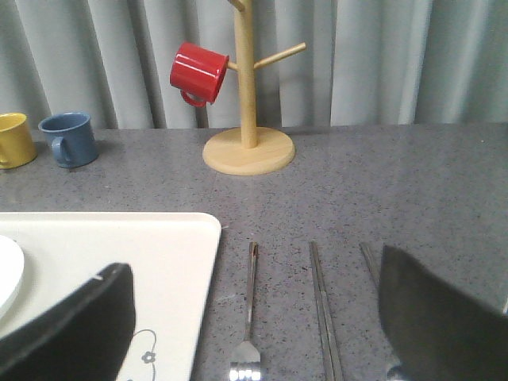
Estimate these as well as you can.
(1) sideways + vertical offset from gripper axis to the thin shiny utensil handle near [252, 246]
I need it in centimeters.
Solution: Left 0.4 cm, then down 15.3 cm
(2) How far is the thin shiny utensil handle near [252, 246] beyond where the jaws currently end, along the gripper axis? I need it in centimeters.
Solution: 29.0 cm
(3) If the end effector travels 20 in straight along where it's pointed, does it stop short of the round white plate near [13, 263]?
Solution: No
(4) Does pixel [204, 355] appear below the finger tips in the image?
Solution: Yes
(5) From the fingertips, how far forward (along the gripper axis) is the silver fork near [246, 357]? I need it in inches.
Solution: 6.3 in
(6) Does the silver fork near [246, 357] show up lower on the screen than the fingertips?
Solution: Yes
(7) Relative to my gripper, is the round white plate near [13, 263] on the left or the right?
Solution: Left
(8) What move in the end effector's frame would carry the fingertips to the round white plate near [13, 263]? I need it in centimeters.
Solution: Left 26.0 cm, then down 16.0 cm, then forward 26.4 cm
